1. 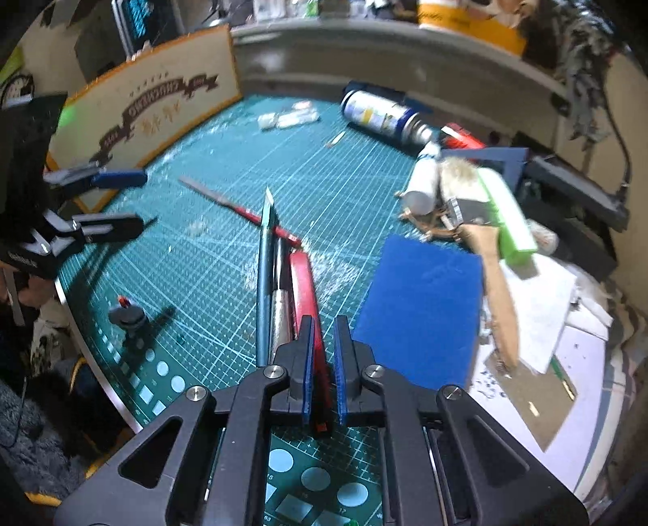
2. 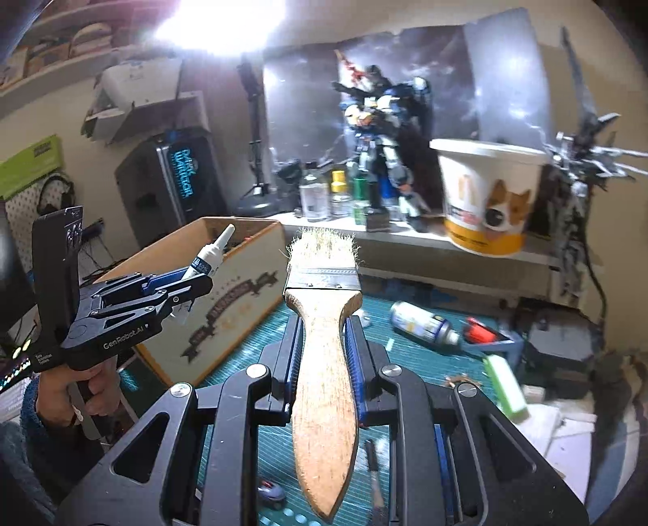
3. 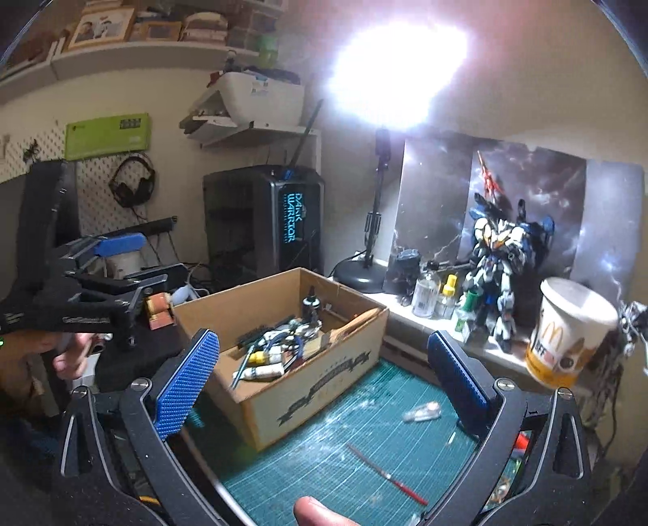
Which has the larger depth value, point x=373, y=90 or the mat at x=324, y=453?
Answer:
Of point x=373, y=90 and the mat at x=324, y=453, the one with the larger depth is point x=373, y=90.
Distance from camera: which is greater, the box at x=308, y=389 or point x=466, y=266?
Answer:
Of the box at x=308, y=389 and point x=466, y=266, the camera is farther from point x=466, y=266.
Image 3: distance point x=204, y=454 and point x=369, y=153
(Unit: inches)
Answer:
In the real scene, point x=204, y=454 and point x=369, y=153 are separated by 30.8 inches, point to point.
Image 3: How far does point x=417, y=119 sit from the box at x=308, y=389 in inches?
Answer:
Between the box at x=308, y=389 and point x=417, y=119, the distance is 22.7 inches.
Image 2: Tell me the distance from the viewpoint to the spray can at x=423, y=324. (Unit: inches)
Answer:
Along the camera's viewing axis, the spray can at x=423, y=324 is 13.5 inches out.
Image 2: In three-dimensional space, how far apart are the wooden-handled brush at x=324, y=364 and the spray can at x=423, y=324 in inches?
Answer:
The actual distance between the wooden-handled brush at x=324, y=364 and the spray can at x=423, y=324 is close to 11.8 inches.
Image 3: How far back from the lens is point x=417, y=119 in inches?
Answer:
By my estimate, point x=417, y=119 is 18.4 inches from the camera.
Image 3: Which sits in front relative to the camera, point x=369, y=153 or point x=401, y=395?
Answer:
Of point x=369, y=153 and point x=401, y=395, the lower depth value goes to point x=401, y=395.
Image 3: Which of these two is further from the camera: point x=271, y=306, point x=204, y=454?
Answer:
Of point x=271, y=306 and point x=204, y=454, the one with the larger depth is point x=271, y=306.
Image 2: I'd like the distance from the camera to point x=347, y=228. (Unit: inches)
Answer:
The z-distance from the camera to point x=347, y=228 is 16.7 inches.
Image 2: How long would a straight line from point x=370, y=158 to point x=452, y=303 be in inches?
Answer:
From point x=370, y=158 to point x=452, y=303 it is 11.6 inches.
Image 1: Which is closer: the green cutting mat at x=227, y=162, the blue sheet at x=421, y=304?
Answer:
Of the green cutting mat at x=227, y=162 and the blue sheet at x=421, y=304, the one in front from the camera's view is the blue sheet.
